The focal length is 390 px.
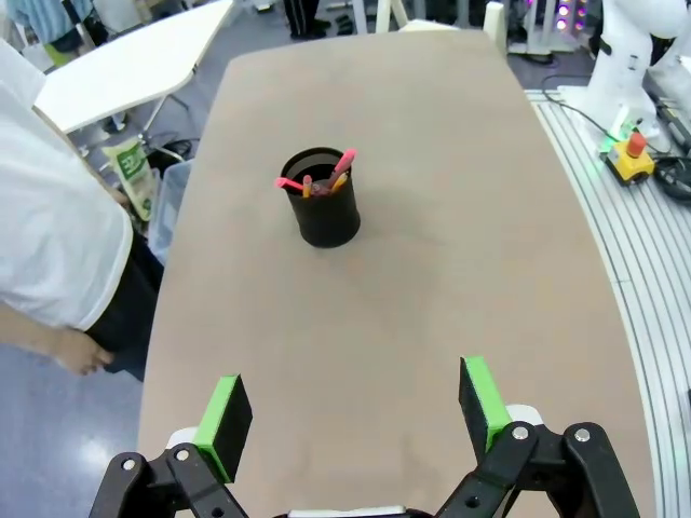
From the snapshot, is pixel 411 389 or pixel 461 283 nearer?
pixel 411 389

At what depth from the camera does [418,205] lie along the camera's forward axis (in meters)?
0.52

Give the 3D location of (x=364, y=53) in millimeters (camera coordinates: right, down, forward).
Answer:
(36, -447, 744)

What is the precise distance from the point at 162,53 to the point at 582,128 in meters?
1.16

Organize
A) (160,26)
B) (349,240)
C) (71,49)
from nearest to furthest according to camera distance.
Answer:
(349,240) → (160,26) → (71,49)

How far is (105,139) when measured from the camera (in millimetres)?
2348

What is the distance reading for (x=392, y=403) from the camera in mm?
395

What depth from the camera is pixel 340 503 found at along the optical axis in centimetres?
34.7

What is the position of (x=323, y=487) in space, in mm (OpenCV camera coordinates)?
(-25, 228, 358)

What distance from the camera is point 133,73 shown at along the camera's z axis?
3.049ft

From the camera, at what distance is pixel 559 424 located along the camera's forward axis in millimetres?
351

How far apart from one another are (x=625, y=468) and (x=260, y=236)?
545 millimetres

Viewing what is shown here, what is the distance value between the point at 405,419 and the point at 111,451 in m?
1.54

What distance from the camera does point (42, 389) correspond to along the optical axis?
148.9 centimetres

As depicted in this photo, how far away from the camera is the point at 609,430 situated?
0.34 meters

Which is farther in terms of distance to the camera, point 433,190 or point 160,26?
point 160,26

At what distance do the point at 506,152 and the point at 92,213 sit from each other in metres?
0.72

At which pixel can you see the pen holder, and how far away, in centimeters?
[321,199], 42.4 centimeters
